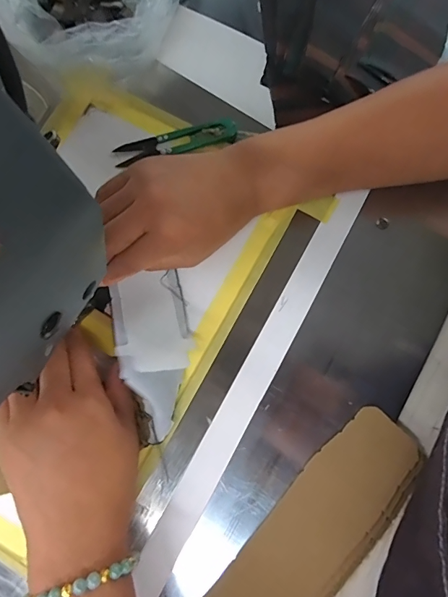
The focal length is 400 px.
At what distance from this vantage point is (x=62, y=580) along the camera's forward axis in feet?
0.720

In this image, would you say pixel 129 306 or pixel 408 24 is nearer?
pixel 129 306

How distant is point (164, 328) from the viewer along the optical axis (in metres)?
0.301

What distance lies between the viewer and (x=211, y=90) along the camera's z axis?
0.358 metres

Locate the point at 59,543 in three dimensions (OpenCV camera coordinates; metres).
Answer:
(-0.093, 0.139, 0.229)

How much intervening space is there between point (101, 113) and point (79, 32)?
0.212 feet

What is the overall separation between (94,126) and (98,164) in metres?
0.038

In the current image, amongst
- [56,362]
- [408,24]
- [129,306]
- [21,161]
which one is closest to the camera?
[21,161]

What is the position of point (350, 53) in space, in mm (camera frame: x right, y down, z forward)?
(103, -199, 330)

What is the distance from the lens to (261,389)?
11.92 inches

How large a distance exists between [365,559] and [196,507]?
0.413ft

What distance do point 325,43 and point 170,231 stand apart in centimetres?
20.4

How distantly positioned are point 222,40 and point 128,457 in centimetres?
35.7

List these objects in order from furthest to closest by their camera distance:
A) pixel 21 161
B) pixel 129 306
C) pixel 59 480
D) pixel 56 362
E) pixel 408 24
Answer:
pixel 408 24 → pixel 129 306 → pixel 56 362 → pixel 59 480 → pixel 21 161

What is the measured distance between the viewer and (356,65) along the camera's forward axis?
1.077 ft

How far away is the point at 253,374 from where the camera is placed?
0.305 metres

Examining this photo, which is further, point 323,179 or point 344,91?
point 344,91

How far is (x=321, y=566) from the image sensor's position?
0.281 metres

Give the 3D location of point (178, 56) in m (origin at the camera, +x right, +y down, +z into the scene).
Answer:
(-0.041, -0.219, 0.365)

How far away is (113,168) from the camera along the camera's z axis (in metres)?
0.346

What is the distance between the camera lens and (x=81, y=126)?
0.355 m

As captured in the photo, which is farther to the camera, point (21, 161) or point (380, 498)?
point (380, 498)

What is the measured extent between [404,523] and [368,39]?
0.356 meters
